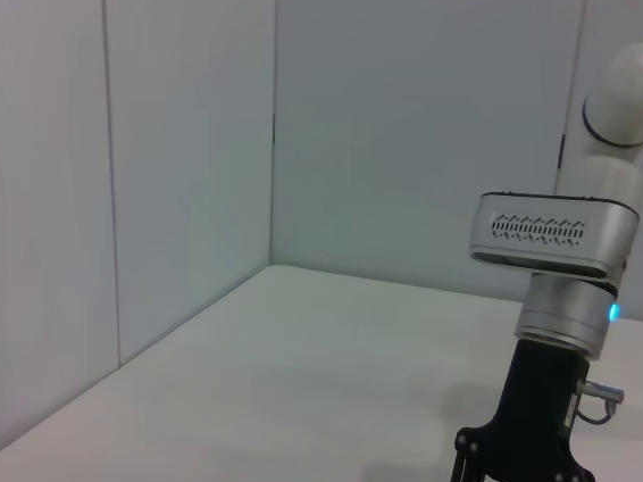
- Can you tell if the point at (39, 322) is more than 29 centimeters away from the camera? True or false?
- True.
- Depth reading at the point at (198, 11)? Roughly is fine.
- About 75 centimeters from the camera.
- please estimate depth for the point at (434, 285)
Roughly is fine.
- Around 99 centimeters.
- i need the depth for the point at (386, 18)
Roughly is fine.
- It's about 90 centimeters away.
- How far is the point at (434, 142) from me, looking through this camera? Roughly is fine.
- It's roughly 93 centimeters from the lens.
